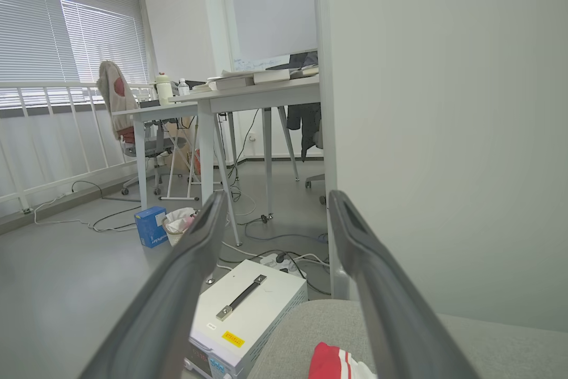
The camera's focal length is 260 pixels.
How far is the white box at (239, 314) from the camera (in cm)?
73.2
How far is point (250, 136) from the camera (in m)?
3.168
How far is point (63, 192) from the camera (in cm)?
230.8
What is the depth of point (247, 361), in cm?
59.0
